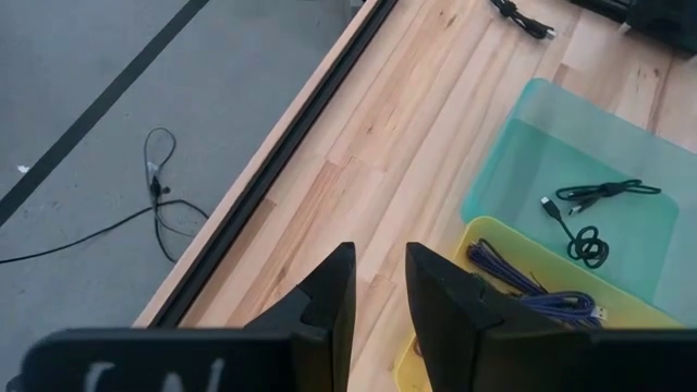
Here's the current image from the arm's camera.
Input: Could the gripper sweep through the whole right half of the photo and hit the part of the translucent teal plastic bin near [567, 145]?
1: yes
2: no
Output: 1
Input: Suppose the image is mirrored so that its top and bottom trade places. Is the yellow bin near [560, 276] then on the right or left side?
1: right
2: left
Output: 1
